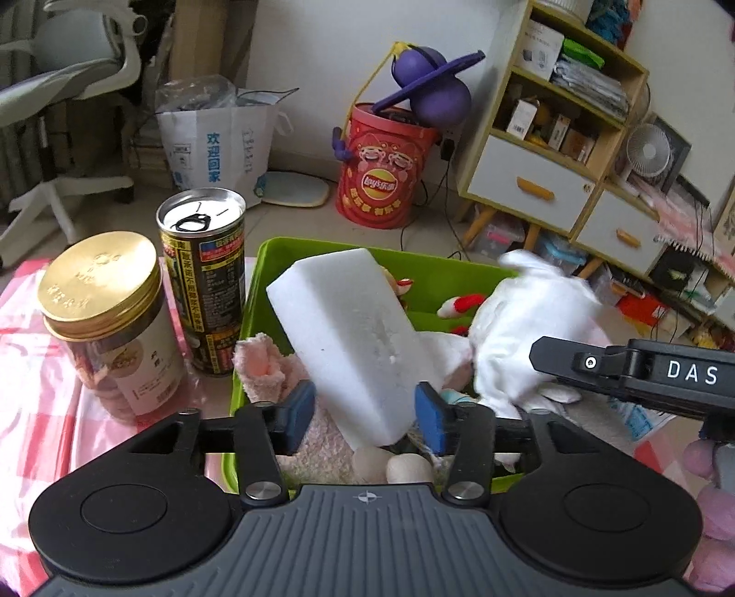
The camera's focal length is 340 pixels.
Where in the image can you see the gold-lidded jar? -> (106, 317)
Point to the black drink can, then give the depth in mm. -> (207, 280), 179 mm
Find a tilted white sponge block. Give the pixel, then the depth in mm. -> (349, 340), 157 mm
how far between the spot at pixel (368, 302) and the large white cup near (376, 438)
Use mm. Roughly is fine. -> I can't spot any large white cup.
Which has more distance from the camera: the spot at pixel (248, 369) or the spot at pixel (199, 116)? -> the spot at pixel (199, 116)
